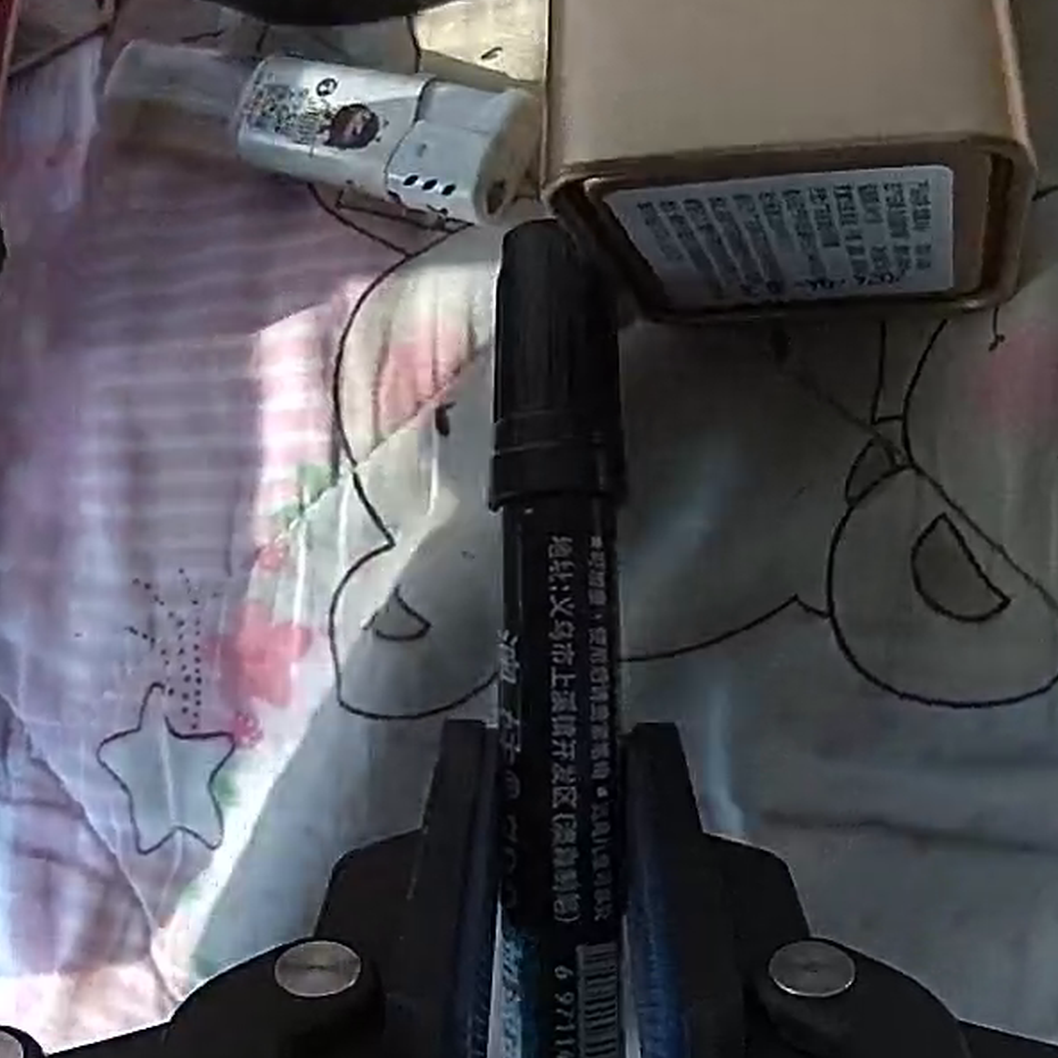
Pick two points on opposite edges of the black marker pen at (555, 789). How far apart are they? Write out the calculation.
True size ≈ 1.3 cm
Opposite edges: (499, 790), (625, 789)
Apparent size = √((625 − 499)² + (790 − 789)²) = 126 px
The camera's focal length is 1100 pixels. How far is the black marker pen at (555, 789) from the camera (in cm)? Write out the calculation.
Depth = focal length × true size / apparent size = 1100 × 1.3 / 126 = 11.3 cm
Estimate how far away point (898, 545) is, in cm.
12.7
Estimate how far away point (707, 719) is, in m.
0.131
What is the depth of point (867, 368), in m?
0.132
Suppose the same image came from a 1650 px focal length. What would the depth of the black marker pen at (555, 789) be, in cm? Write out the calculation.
Depth = focal length × true size / apparent size = 1650 × 1.3 / 126 = 17.0 cm
